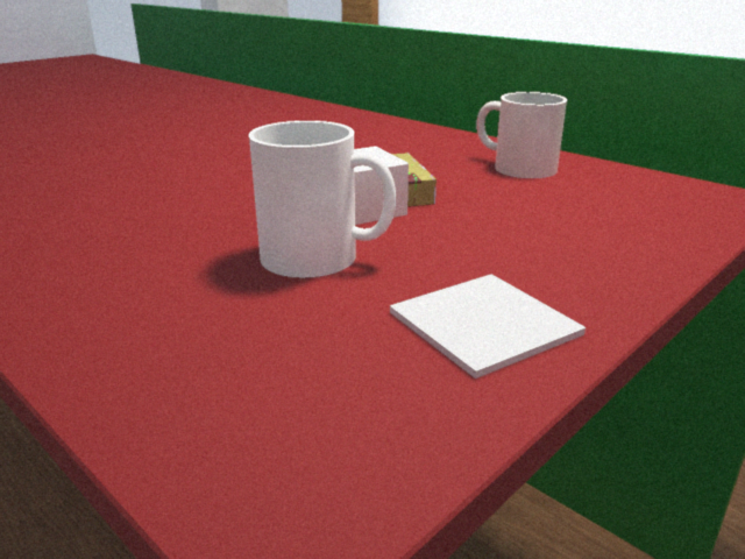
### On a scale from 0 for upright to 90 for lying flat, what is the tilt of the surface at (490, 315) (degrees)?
90

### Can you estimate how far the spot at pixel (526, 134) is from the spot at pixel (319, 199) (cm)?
34.5

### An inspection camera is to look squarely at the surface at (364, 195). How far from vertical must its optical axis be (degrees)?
90

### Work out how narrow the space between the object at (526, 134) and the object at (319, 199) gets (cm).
28.0

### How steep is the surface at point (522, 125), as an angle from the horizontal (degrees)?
90

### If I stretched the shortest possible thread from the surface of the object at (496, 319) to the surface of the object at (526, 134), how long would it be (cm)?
28.5

